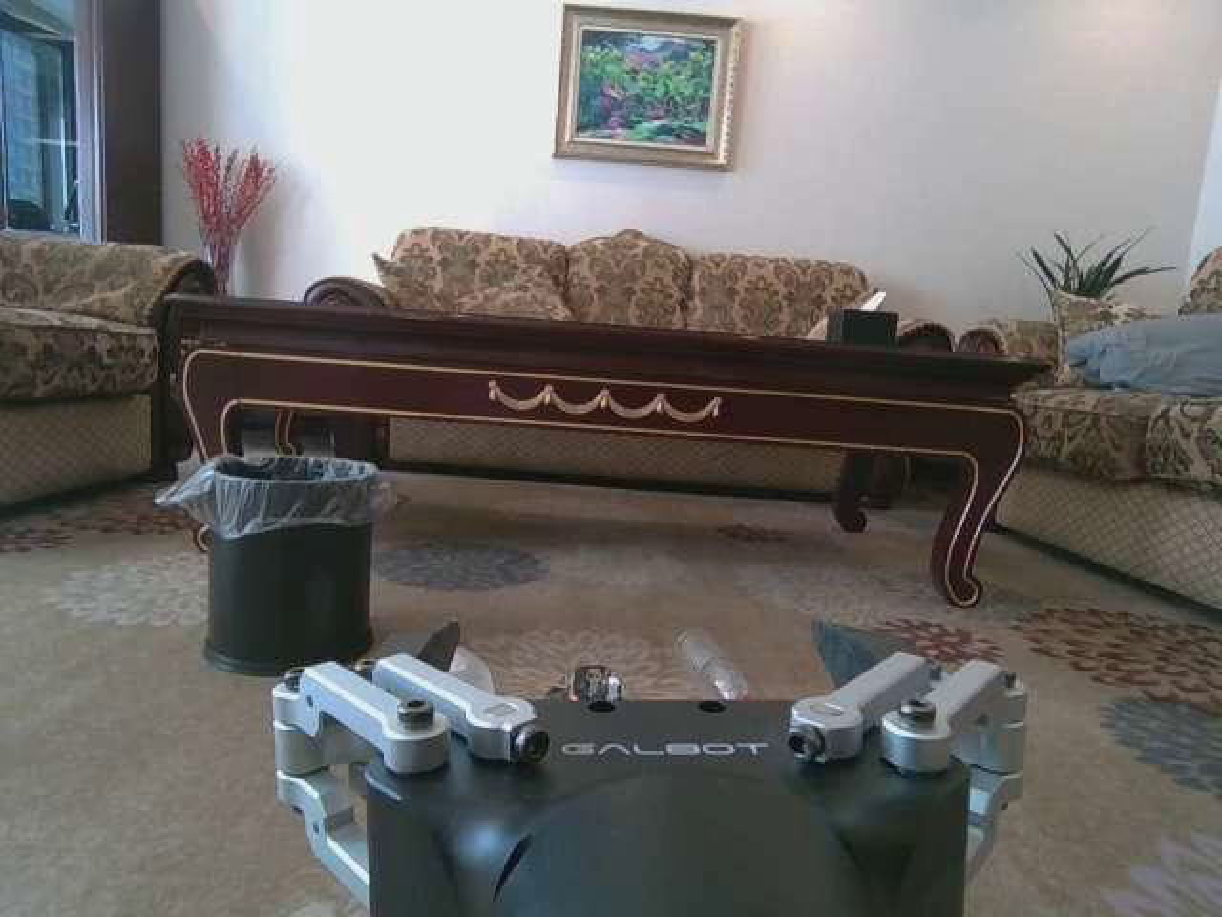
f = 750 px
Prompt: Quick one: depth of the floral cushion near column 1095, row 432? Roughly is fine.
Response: ~177cm.

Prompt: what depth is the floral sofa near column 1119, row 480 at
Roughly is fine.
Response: ~173cm.

